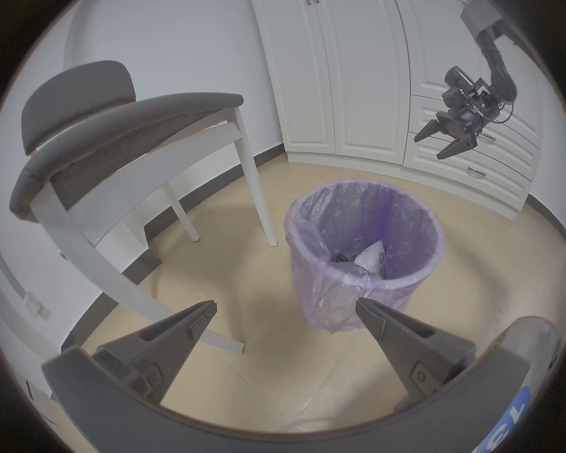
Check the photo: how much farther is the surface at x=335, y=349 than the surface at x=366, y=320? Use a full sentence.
With the surface at x=366, y=320 set to zero depth, the surface at x=335, y=349 sits at 18.5cm.

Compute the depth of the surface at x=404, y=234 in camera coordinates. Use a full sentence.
The surface at x=404, y=234 is at a depth of 23.5cm.

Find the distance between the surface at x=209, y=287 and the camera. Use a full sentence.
The surface at x=209, y=287 sits 43.7cm from the camera.

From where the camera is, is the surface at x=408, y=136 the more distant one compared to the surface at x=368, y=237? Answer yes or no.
yes

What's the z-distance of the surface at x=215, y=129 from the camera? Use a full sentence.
Relative to the camera, the surface at x=215, y=129 sits at a depth of 21.8cm.

